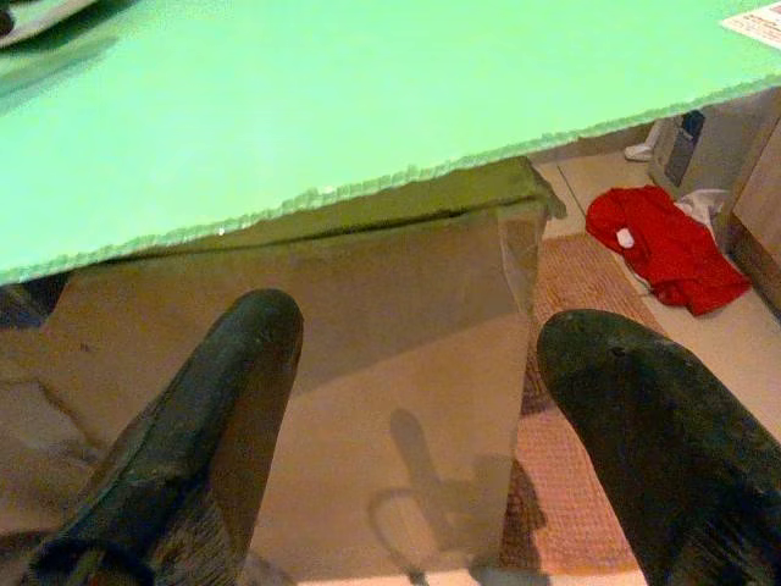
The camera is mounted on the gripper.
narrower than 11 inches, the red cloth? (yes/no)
Yes.
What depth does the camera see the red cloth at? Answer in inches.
30.9
